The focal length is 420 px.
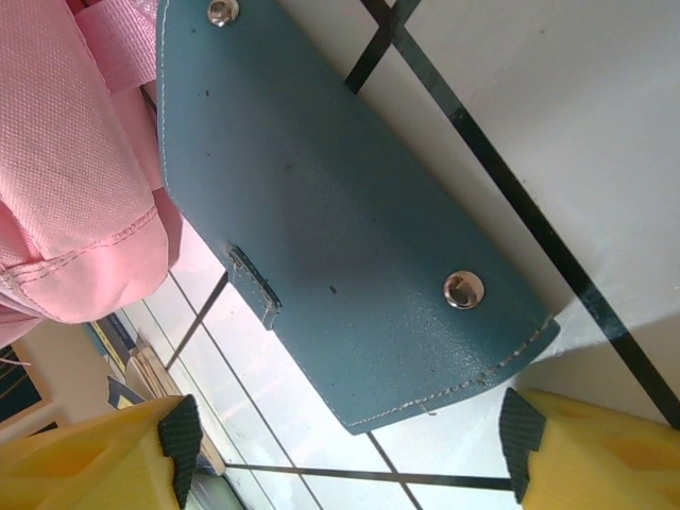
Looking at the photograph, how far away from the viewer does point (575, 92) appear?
2.37 inches

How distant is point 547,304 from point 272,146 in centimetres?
6.5

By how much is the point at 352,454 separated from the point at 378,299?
0.105 meters

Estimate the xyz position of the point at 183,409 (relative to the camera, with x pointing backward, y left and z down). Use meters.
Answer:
(-0.085, 0.032, 0.031)

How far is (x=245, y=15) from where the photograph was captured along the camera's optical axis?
0.089 metres

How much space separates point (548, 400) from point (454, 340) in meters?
0.022

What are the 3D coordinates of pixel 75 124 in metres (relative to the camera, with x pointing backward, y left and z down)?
(-0.121, 0.077, -0.039)

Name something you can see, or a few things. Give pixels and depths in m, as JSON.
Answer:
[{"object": "teal leather pouch", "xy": [351, 234], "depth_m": 0.088}, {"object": "pink strap", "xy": [115, 43], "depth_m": 0.131}]

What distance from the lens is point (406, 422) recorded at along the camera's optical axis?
0.130 metres

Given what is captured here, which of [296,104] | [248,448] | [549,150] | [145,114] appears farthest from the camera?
[248,448]

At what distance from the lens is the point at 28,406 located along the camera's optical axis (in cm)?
69.9

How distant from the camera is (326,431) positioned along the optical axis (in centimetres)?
17.7

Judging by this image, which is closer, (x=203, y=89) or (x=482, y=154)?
(x=482, y=154)

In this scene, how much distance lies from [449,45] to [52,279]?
0.513 ft

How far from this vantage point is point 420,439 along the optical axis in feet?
0.423

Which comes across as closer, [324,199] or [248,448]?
[324,199]

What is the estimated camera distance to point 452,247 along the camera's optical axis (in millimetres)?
79

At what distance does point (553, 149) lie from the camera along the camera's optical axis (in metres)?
0.066
